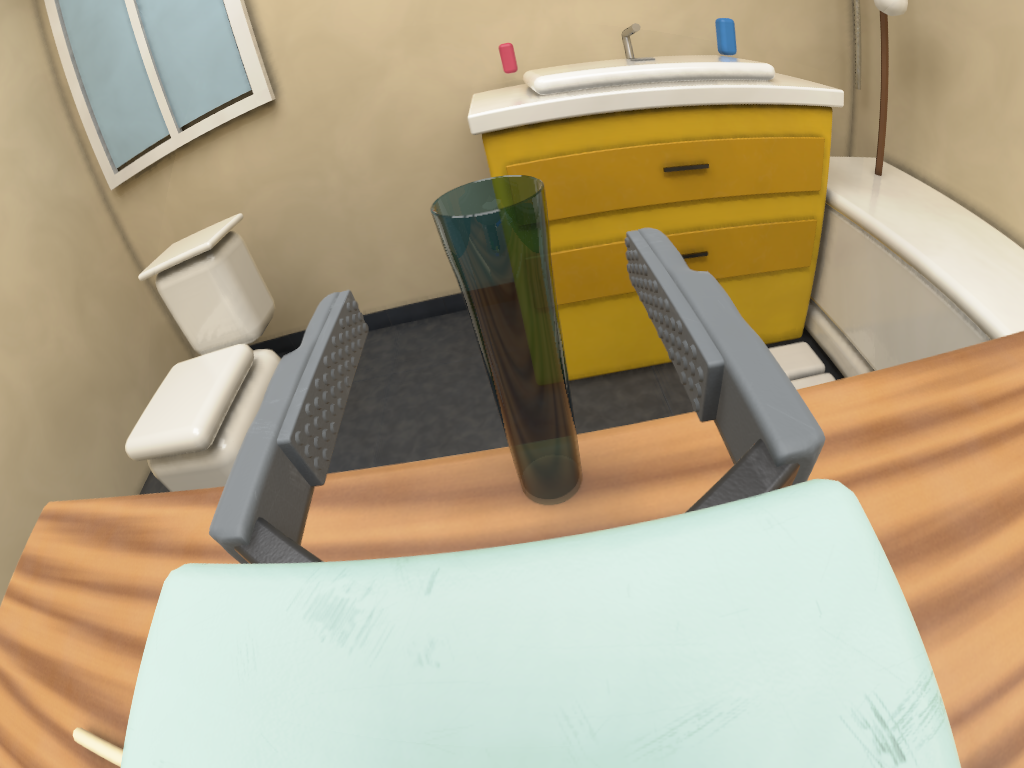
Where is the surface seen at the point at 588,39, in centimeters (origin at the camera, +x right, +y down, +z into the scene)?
(25.3, -114.1, 122.2)

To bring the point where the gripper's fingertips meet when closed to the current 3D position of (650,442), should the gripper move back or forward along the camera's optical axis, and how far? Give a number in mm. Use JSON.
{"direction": "forward", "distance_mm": 77}

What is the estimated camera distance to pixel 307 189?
4.956ft

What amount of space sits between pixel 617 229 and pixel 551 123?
32.4 centimetres

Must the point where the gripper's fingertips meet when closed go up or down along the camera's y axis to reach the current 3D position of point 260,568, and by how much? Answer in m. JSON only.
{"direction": "down", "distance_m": 0.052}

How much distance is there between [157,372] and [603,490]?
2.233 meters

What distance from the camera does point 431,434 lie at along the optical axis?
4.613 ft

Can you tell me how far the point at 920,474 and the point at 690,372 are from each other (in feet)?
0.579

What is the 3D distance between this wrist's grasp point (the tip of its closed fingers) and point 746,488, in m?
0.094

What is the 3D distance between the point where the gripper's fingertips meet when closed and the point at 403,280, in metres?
1.773

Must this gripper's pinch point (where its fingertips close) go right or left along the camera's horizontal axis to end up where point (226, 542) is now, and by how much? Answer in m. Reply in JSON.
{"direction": "left", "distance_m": 0.045}

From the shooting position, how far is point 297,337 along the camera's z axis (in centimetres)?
193.5

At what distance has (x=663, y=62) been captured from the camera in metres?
0.925

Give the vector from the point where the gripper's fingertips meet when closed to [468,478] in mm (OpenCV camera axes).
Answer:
(-14, 75, 83)

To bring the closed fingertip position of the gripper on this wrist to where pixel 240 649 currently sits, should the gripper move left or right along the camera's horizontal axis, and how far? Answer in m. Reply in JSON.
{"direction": "left", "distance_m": 0.022}

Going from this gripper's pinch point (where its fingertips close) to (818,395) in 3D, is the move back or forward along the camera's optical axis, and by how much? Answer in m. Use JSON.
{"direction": "forward", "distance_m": 0.073}

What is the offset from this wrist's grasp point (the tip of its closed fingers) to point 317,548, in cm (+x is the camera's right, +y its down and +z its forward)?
(-8.6, 10.8, 6.6)

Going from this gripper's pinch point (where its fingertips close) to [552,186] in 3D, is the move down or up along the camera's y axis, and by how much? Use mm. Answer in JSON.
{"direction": "up", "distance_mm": 438}

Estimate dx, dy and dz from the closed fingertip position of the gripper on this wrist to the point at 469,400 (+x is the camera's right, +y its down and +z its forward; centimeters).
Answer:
(-13.1, 8.3, 135.6)

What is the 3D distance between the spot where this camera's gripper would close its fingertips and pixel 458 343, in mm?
1621
